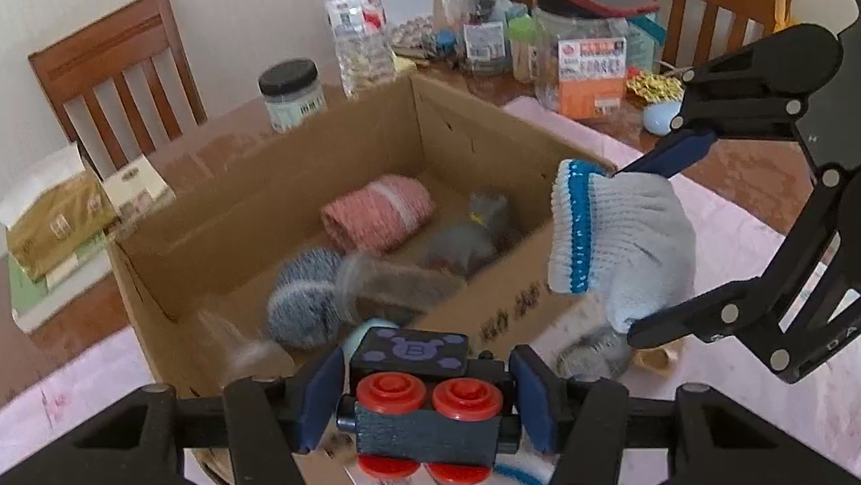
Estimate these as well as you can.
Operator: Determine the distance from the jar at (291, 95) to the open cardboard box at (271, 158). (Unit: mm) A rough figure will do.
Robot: 188
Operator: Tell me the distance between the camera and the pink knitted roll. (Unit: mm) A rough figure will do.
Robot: 405
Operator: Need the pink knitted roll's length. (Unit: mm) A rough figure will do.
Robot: 91
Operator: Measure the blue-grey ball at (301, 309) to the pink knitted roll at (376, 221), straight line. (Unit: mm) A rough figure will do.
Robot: 104
